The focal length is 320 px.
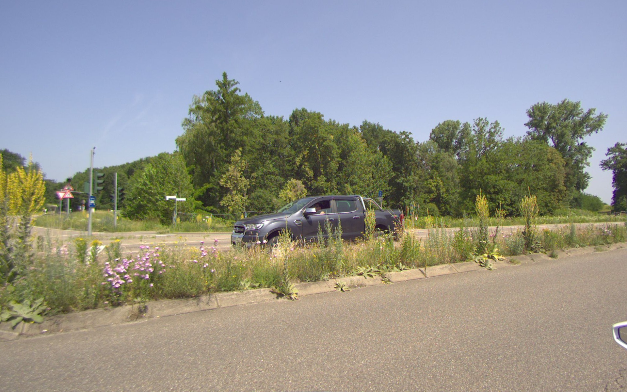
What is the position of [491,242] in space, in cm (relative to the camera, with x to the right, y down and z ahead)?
(437, 105, 799)

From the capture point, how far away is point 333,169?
184ft

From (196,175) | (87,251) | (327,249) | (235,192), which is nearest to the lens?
(87,251)

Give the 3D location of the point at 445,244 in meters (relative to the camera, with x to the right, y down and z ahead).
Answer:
(3.02, 1.04, 7.50)

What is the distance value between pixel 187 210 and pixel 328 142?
2522 cm

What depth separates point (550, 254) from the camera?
29.6 ft

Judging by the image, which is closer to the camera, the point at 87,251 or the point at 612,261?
the point at 87,251

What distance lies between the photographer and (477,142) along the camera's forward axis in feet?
172

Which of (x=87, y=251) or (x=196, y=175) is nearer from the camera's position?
(x=87, y=251)

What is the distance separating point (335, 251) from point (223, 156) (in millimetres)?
44841

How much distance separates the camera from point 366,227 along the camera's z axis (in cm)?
768

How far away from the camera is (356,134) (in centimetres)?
6996

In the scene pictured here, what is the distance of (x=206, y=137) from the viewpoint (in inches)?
2138

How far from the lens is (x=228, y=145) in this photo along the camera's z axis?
4799cm

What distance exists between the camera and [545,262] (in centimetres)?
801

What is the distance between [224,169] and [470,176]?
3672cm

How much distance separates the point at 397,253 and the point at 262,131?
173 feet

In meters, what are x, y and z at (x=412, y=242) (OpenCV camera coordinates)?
(2.23, 0.99, 7.44)

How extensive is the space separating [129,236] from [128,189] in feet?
75.0

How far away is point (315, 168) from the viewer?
56.6 meters

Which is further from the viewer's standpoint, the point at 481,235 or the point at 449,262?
the point at 481,235

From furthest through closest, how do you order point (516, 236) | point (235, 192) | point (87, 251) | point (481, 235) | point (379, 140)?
point (379, 140), point (235, 192), point (516, 236), point (481, 235), point (87, 251)

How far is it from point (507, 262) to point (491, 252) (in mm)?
399
